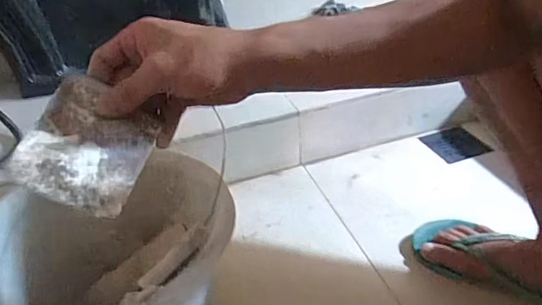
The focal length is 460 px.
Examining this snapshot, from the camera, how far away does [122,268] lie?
0.592 m

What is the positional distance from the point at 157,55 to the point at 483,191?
60.7 centimetres

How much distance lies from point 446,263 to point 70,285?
0.488 metres

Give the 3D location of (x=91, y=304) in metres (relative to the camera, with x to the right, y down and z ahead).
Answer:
(-0.226, 0.191, 0.578)

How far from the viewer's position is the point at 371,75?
1.225ft

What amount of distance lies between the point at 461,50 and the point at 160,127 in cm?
24.8

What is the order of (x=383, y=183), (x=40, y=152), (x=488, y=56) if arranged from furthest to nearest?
(x=383, y=183) → (x=488, y=56) → (x=40, y=152)

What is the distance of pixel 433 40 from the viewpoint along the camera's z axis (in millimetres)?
368

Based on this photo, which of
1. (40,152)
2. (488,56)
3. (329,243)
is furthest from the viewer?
(329,243)

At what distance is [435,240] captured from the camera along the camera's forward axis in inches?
25.08

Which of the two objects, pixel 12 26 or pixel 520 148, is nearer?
pixel 520 148

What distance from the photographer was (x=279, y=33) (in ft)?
1.108

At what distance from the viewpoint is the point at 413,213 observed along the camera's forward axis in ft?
2.382

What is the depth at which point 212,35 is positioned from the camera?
1.094ft

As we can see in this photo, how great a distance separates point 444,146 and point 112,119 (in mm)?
684

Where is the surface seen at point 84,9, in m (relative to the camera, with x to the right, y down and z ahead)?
(-0.383, -0.294, 0.944)

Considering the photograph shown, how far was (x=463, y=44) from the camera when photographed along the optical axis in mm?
371

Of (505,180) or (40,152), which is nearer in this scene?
(40,152)

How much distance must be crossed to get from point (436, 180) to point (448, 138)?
13.1cm

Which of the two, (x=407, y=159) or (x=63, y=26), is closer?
(x=407, y=159)

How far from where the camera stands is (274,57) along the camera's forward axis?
34.0cm

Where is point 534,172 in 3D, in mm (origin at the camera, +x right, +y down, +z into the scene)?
(320, 24, 558)

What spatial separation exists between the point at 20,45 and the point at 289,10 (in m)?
0.785
